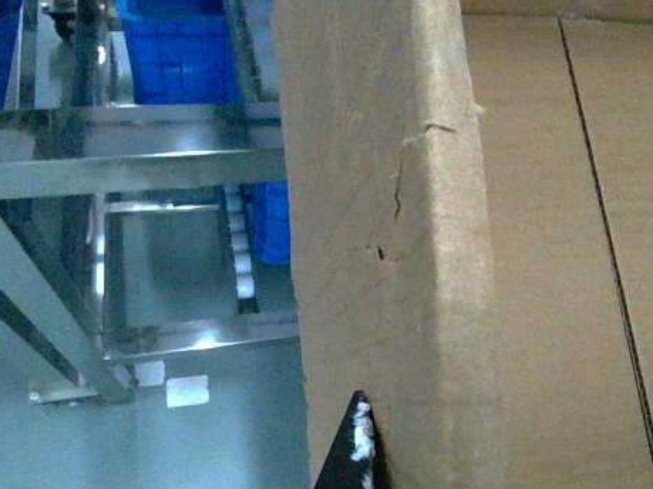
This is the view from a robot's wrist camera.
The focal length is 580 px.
Point <407, 302> is at a depth of 7.1 centimetres.
The camera sees point <547, 347> at a depth of 25.3 centimetres.
Measured from the camera, the farther of point <639, 77> and point <612, 441> is point <639, 77>.
The scene depth at point <4, 266> is 44.5 centimetres.
